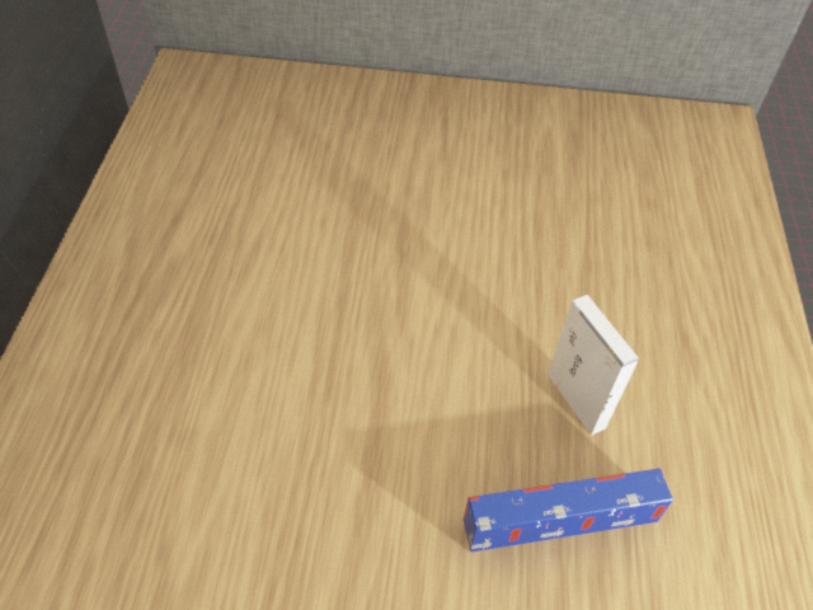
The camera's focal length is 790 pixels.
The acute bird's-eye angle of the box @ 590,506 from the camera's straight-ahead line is 77 degrees.
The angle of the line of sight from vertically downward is 38 degrees.
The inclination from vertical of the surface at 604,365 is 0 degrees.
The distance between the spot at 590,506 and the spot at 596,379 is 9 cm.
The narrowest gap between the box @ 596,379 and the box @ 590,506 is 5 cm.
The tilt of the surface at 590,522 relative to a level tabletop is 90 degrees.
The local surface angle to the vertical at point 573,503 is 90 degrees.
